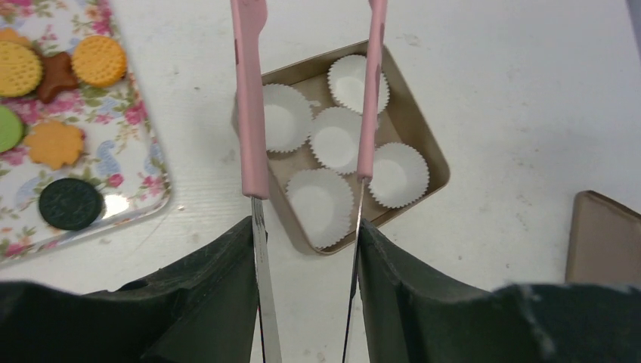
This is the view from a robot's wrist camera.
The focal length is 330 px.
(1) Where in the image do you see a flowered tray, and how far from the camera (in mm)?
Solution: (136, 144), 318 millimetres
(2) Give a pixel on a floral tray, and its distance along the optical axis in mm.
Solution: (122, 128), 316 millimetres
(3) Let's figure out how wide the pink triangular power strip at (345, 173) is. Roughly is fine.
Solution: can't see any pink triangular power strip
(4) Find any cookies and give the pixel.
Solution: (100, 60)
